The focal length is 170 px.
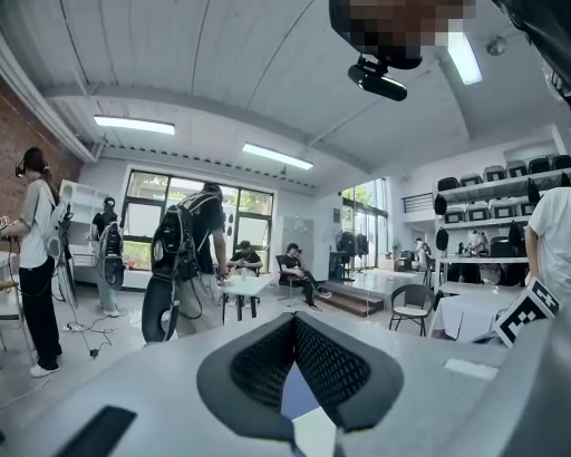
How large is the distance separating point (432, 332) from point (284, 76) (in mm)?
3257

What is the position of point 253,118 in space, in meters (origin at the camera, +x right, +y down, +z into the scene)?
(-0.467, -1.561, 2.135)

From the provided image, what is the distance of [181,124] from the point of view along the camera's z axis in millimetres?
2309

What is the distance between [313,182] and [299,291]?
3005 millimetres

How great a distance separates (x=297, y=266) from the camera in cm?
350.1

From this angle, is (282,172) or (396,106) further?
(282,172)

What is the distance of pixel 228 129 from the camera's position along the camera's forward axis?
252.2 centimetres

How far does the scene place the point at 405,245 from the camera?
6.608m

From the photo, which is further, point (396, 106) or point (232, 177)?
point (232, 177)

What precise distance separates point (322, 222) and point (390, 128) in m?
3.538

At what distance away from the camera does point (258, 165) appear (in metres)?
3.844

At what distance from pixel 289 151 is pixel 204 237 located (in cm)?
265.1

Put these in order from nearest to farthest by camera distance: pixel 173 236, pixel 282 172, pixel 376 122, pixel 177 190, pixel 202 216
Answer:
pixel 173 236
pixel 202 216
pixel 376 122
pixel 282 172
pixel 177 190

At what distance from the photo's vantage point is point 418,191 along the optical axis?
6.301 m

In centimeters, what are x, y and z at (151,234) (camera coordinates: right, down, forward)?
(-316.7, 14.9, 342.4)

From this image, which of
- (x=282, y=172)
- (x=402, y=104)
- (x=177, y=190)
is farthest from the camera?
(x=177, y=190)

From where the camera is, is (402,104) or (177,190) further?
(177,190)

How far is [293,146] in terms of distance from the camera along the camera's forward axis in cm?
294.2

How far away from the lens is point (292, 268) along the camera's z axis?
3.440 metres

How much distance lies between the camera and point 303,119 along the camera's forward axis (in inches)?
86.66

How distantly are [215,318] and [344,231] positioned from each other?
17.865 ft

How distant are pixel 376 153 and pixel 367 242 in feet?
12.374

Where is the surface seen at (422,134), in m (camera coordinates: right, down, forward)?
(2.151, -1.510, 1.989)
